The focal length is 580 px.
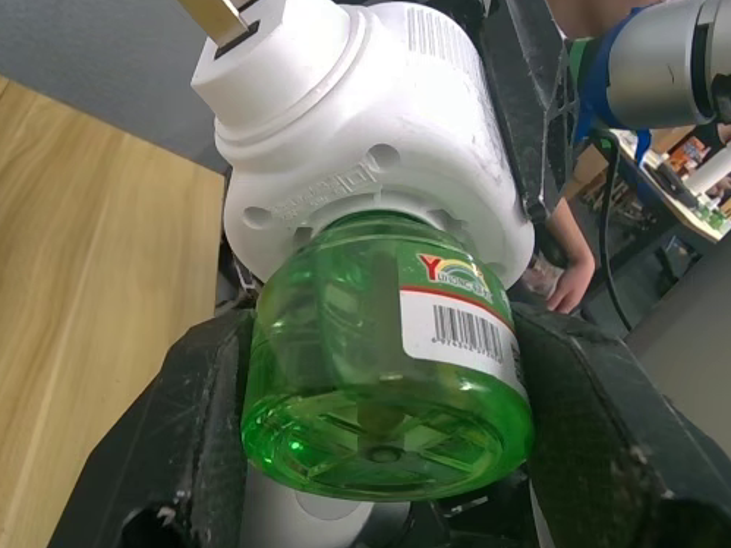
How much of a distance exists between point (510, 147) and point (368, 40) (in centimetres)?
3.0

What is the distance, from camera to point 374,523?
0.38 meters

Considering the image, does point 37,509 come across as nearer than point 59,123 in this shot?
Yes

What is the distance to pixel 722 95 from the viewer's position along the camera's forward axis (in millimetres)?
273

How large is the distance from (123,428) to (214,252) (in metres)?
0.44

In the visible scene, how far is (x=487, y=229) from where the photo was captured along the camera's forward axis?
10.1 cm

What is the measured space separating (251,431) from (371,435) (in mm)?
17

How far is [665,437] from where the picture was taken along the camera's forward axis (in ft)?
0.21

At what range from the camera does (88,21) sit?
693 mm

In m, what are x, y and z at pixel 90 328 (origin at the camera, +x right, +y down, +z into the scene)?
(-0.180, 0.036, 0.364)

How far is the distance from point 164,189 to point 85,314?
0.17 meters

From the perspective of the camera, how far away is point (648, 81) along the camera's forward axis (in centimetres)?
29.0

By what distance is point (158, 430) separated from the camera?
0.06 metres

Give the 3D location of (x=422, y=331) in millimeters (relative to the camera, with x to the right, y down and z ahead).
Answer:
(7, 7, 75)

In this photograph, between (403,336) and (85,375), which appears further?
(85,375)

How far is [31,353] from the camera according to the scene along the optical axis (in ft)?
1.08

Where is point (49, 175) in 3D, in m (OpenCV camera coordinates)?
(-0.246, -0.077, 0.431)

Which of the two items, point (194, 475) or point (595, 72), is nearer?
point (194, 475)

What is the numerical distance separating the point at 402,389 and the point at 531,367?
0.02 meters

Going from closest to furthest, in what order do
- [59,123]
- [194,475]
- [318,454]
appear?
[194,475]
[318,454]
[59,123]

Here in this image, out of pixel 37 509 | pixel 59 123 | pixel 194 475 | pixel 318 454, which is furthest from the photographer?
pixel 59 123

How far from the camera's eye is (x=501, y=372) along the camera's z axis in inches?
3.07
